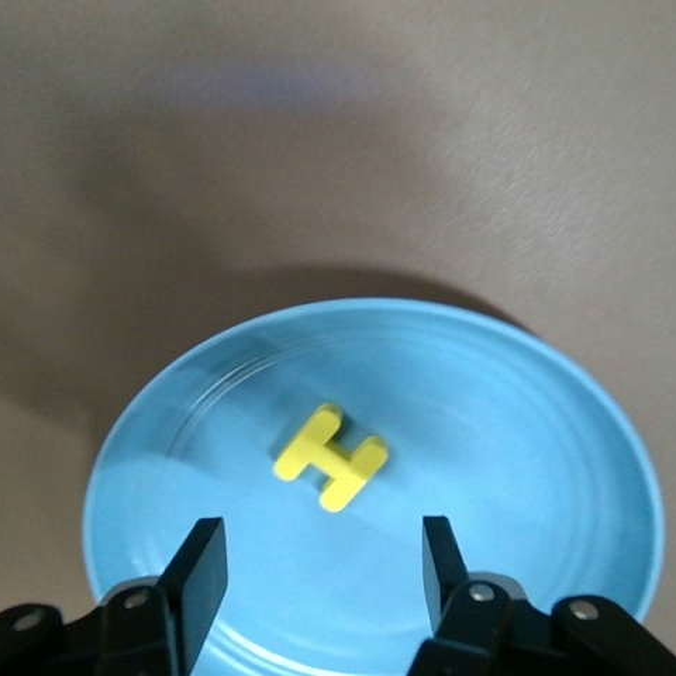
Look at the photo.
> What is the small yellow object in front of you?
A letter H.
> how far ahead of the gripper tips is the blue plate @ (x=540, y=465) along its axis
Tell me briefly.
About 3.2cm, forward only.
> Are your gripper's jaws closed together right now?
No, they're apart.
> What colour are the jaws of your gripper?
Black.
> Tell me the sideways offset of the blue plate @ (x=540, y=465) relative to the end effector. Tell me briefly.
That's 7.6cm right.
